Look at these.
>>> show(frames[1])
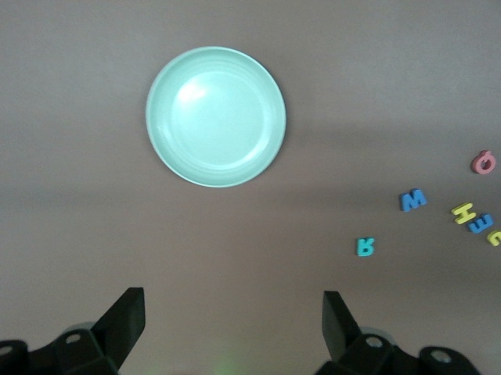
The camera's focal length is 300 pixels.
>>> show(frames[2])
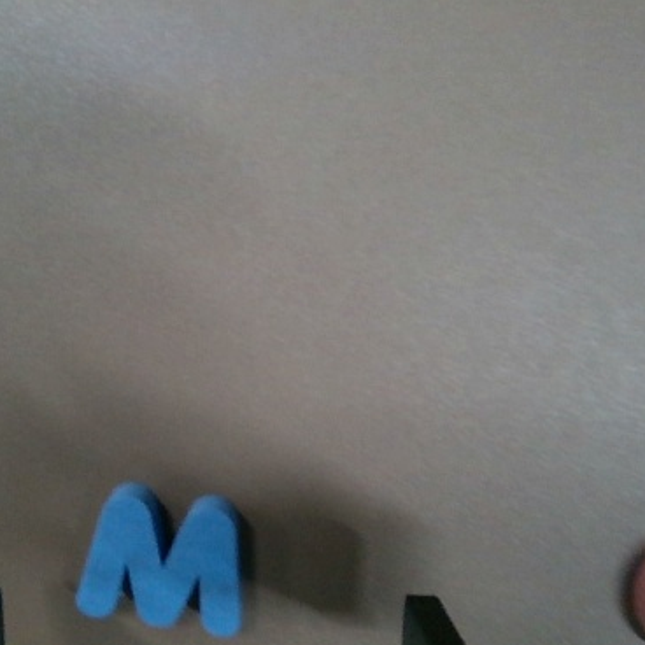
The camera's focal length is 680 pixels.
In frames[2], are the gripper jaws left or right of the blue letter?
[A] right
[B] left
A
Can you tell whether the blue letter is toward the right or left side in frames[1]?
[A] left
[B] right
B
